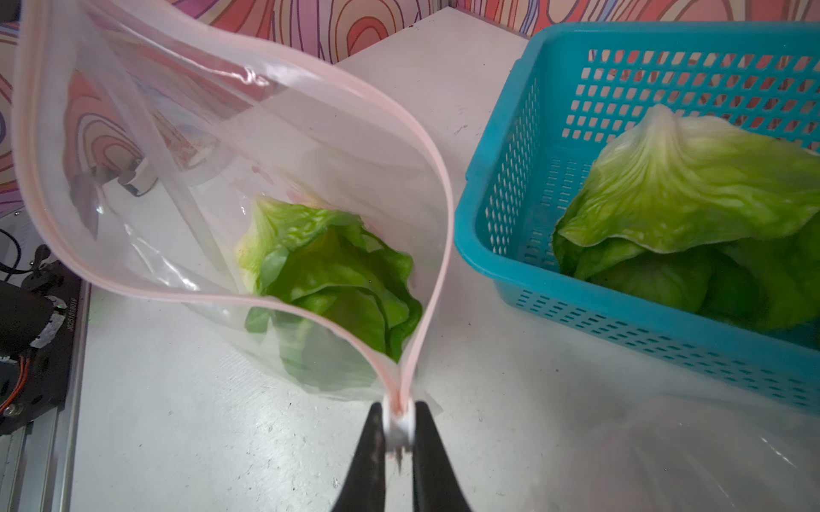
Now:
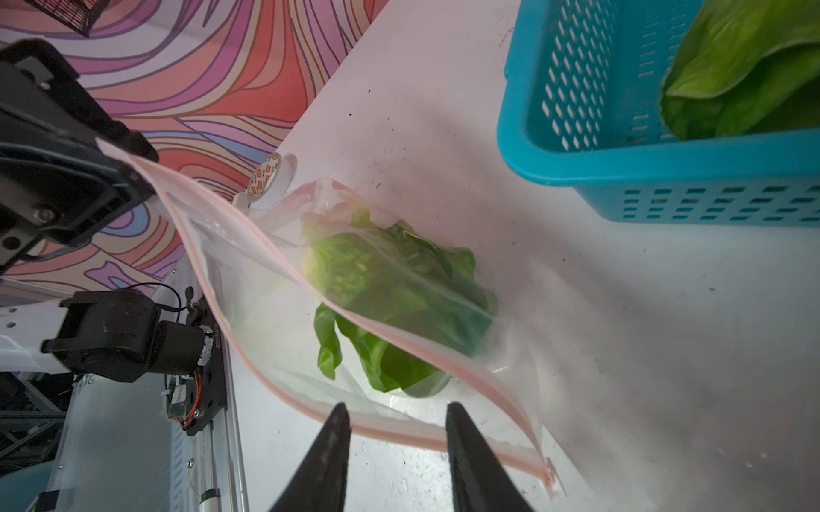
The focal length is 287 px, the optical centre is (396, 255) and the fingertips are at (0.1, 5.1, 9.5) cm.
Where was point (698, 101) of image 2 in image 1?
[573, 244]
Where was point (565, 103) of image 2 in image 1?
[497, 211]
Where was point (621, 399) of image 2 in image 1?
[489, 444]
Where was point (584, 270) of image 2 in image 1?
[482, 336]
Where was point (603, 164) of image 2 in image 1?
[513, 270]
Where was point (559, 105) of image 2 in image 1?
[494, 211]
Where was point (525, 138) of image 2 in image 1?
[472, 233]
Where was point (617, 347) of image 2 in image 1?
[494, 402]
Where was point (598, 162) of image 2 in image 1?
[511, 268]
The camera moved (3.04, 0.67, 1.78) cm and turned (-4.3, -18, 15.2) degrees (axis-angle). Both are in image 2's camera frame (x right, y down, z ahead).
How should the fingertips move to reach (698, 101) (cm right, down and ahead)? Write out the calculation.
Match in image 1: (573, 244)
Lens distortion: small, but non-square pixels can throw off triangulation
Estimated depth: about 14.0 cm
Right of the camera: about 14.8 cm
Down from the camera: about -7.0 cm
Offset = (right, down, depth) - fingertips = (14.8, -7.0, 14.0) - (0.1, 5.1, 9.5) = (14.7, -12.1, 4.5) cm
Between the fingers? no
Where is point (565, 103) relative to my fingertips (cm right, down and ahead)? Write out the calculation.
Match in image 1: (497, 211)
Lens distortion: small, but non-square pixels can throw off triangulation
Estimated depth: about 17.1 cm
Right of the camera: about 10.1 cm
Down from the camera: about -8.5 cm
Offset = (right, down, depth) - fingertips = (10.1, -8.5, 17.1) - (0.1, 5.1, 9.5) = (10.0, -13.6, 7.6) cm
Between the fingers? no
